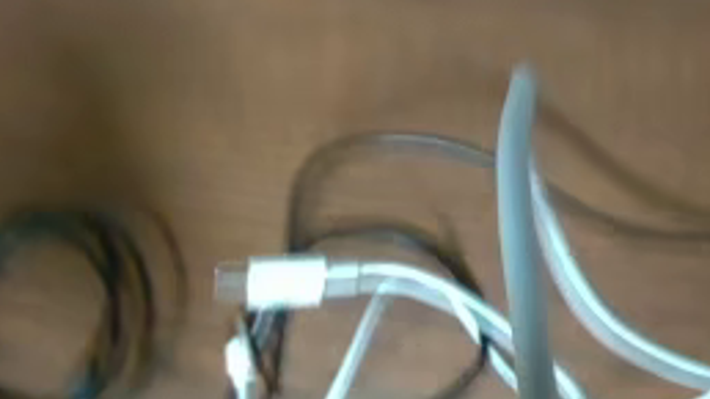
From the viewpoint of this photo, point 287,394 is 43.4 centimetres away.
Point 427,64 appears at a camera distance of 43.9 centimetres.
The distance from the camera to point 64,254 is 46.8 centimetres.
